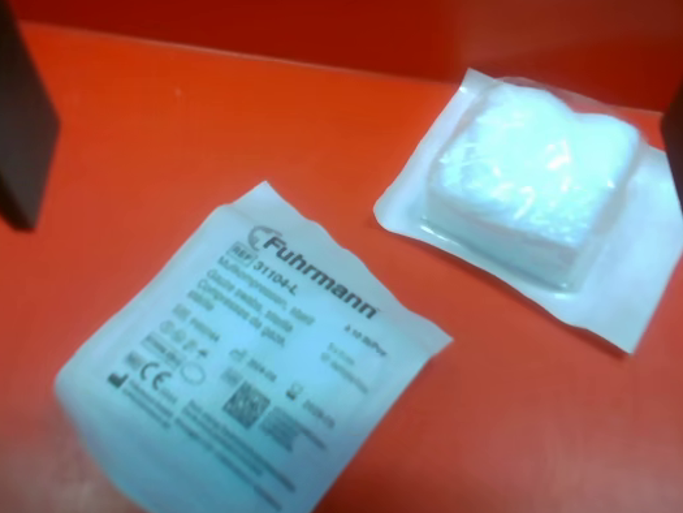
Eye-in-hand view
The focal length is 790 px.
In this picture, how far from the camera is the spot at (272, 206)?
22 centimetres.
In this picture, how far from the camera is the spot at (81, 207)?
25 centimetres.
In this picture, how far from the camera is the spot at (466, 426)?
22 centimetres.
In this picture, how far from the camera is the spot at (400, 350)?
20 centimetres.
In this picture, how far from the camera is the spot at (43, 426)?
22 centimetres.
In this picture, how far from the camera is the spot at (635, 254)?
24 centimetres.
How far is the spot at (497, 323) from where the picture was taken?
23 centimetres.
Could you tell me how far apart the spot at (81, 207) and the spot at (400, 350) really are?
12 centimetres.
